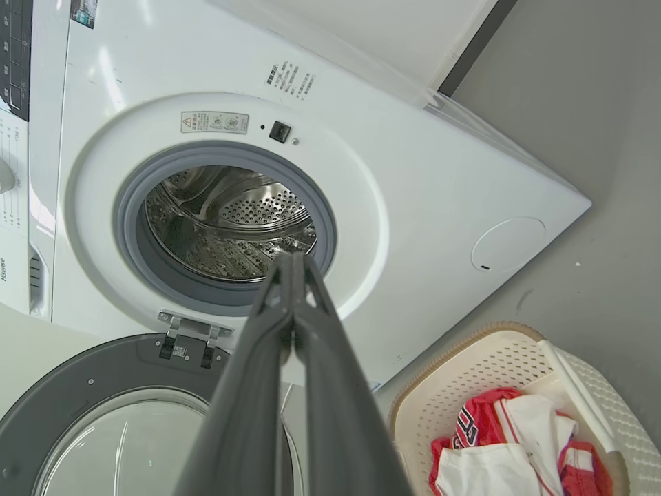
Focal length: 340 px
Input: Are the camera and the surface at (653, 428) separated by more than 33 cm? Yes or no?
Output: Yes
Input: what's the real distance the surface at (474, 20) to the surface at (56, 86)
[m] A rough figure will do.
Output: Approximately 0.95 m.
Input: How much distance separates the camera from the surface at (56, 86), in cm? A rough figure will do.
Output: Close to 34 cm.
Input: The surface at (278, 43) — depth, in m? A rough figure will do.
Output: About 0.34 m from the camera.
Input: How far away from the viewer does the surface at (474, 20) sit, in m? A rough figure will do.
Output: The depth is 0.89 m.
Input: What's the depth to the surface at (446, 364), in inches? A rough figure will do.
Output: About 21 in.
